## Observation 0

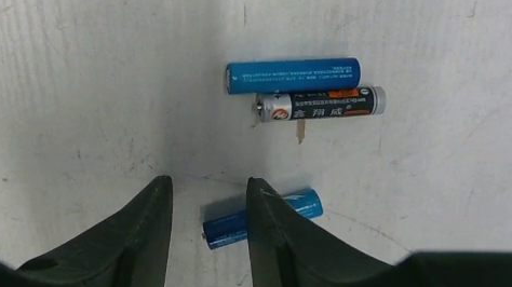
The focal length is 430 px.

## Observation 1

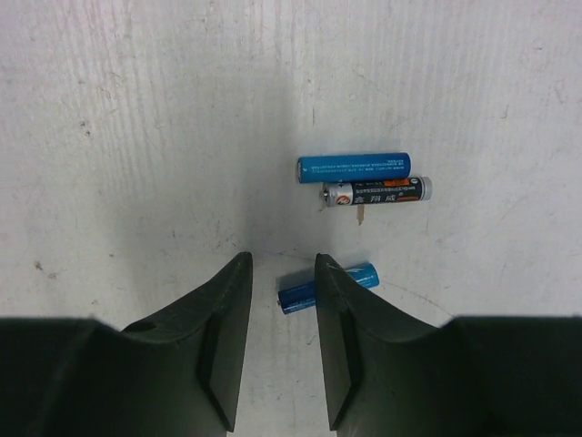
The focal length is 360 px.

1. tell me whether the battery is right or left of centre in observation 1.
Right.
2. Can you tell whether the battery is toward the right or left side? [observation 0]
Right.
